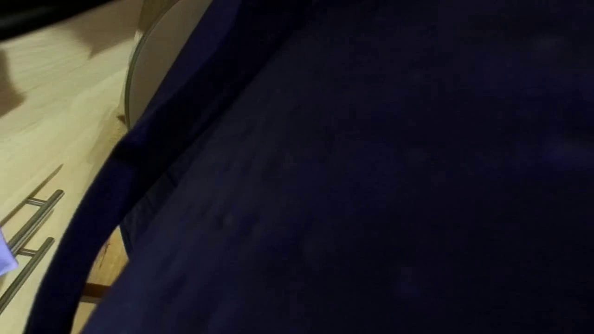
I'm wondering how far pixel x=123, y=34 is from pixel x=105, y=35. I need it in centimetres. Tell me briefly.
Just about 14.1 centimeters.
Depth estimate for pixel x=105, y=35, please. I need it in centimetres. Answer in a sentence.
The camera is 60.4 centimeters from pixel x=105, y=35.
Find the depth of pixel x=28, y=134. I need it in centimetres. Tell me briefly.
41.7 centimeters from the camera.
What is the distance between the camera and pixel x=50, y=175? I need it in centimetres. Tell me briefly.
54.0 centimeters, roughly.
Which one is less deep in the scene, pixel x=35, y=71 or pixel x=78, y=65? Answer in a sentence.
Pixel x=35, y=71 is closer to the camera.
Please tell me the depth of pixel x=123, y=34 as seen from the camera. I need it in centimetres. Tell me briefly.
73.0 centimeters from the camera.
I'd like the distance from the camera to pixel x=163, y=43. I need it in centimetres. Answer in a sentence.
Its depth is about 32.1 centimeters.
